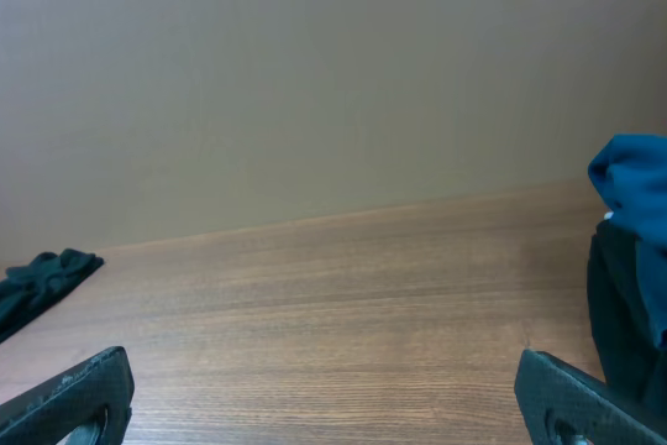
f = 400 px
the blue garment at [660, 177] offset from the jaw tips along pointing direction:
20.3 centimeters.
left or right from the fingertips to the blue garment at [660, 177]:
Right.
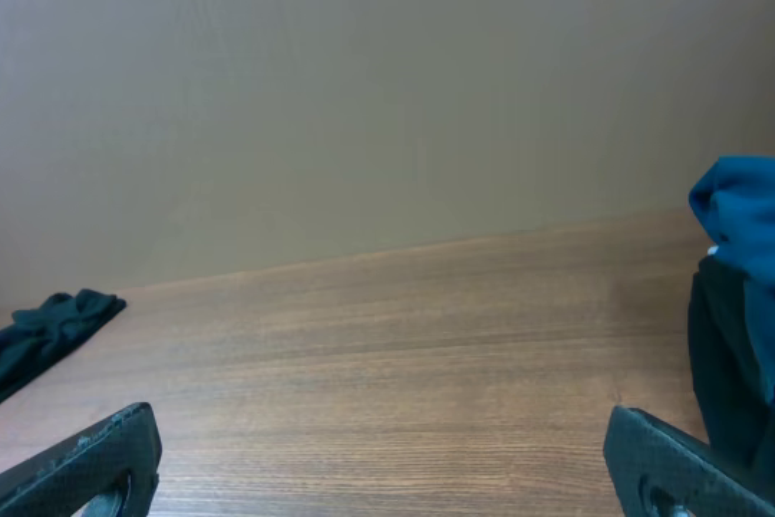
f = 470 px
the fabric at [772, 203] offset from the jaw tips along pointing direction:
20.4 centimeters.
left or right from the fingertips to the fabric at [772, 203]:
Right.
